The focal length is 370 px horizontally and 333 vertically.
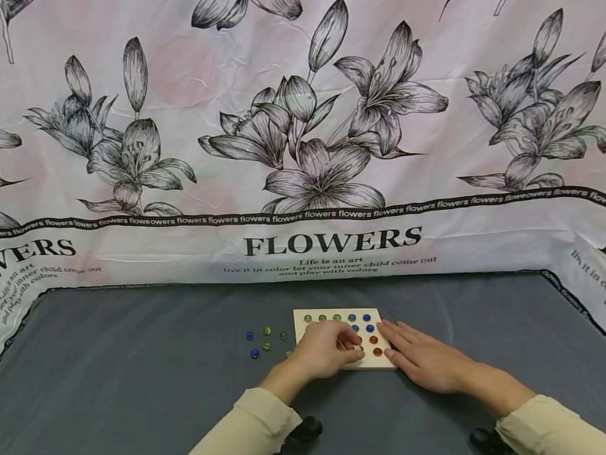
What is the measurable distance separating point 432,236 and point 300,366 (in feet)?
1.176

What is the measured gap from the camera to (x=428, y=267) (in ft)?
2.417

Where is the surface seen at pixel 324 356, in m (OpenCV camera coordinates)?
(0.028, 0.192, 0.503)

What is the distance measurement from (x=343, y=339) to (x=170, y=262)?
1.110ft

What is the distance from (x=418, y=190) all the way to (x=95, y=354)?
0.619 meters

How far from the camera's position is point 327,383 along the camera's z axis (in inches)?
22.45

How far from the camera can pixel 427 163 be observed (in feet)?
2.001

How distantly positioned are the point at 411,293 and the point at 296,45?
51.7 cm

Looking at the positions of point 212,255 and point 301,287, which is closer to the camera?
point 212,255

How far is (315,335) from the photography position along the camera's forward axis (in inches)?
20.45

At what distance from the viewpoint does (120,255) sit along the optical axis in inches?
25.52

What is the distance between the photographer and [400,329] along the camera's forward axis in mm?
648

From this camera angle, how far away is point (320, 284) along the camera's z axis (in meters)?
0.759

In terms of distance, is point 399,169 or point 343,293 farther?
point 343,293

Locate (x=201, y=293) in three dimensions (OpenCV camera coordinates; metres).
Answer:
(-0.204, 0.149, 0.723)

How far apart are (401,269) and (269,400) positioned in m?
0.392

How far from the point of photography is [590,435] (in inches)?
16.13

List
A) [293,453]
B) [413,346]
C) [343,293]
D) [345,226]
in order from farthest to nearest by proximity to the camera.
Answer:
1. [343,293]
2. [345,226]
3. [413,346]
4. [293,453]

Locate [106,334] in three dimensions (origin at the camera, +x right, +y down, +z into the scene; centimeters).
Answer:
(-35.9, 21.7, 62.3)

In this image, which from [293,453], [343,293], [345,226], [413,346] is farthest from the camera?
[343,293]

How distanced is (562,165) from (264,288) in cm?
54.7

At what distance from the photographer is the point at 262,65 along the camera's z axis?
19.64 inches

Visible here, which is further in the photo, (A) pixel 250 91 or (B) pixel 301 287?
(B) pixel 301 287
